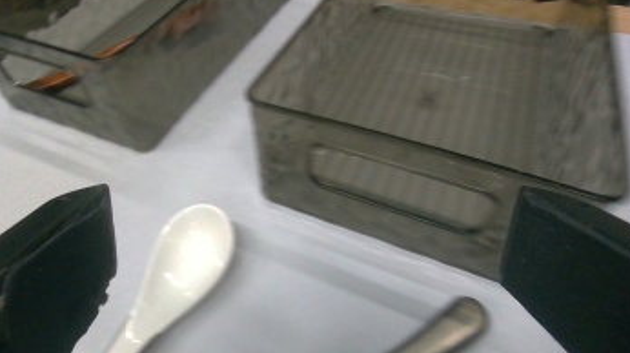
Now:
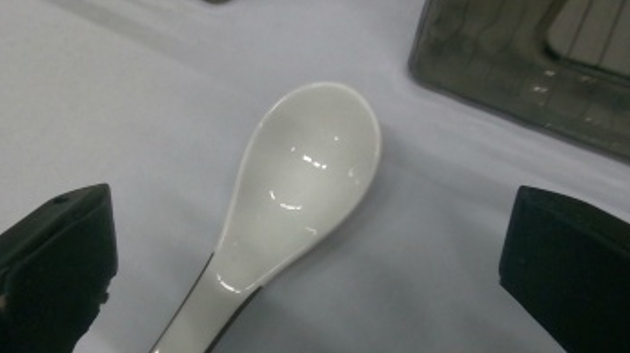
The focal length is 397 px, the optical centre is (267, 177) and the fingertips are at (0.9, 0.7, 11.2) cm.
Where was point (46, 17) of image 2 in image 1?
[22, 164]
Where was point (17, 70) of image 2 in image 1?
out of view
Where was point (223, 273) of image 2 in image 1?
[131, 329]
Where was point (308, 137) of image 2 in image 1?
[189, 239]
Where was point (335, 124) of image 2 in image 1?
[205, 229]
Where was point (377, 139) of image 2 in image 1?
[228, 236]
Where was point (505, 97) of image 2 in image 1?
[314, 205]
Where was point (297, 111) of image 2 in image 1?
[183, 223]
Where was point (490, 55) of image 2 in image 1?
[297, 182]
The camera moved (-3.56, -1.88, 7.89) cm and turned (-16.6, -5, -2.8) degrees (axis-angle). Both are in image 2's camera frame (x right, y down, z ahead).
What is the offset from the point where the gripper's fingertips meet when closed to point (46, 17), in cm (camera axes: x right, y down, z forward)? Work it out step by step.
Match in image 1: (22, 164)
Lens distortion: small
Without the rotation = (22, 164) rotated by (16.6, 5, 2.8) degrees = (59, 36)
Parallax in y = 36 - 17 = 19 px
Pixels from centre = 36 - 177 = -141 px
Depth = (focal length × move down - pixels from centre × move ahead) / parallax = (397 × (-1.88) - (-141) × 7.89) / 19 = (-746.36 - (-1112.49)) / 19 = 366.13 / 19 = 19.3 cm
Right of the camera ≈ -10.9 cm
Down from the camera ≈ -7.9 cm
Offset = (right, down, depth) - fingertips = (-10.9, -7.9, 19.3) - (0.9, 0.7, 11.2) = (-11.8, -8.6, 8.1) cm
Between the fingers? no
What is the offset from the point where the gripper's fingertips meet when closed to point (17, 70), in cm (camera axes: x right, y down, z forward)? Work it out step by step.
Match in image 1: out of view, so can't triangulate
Depth by eye ≈ 18.3 cm
Right of the camera = (x - centre x) × depth / focal length = (17 - 267) × 18.3 / 397 = -11.5 cm
Down from the camera = (y - centre y) × depth / focal length = (70 - 177) × 18.3 / 397 = -4.9 cm
Offset = (right, down, depth) - fingertips = (-11.5, -4.9, 18.3) - (0.9, 0.7, 11.2) = (-12.4, -5.6, 7.1) cm
Between the fingers? no
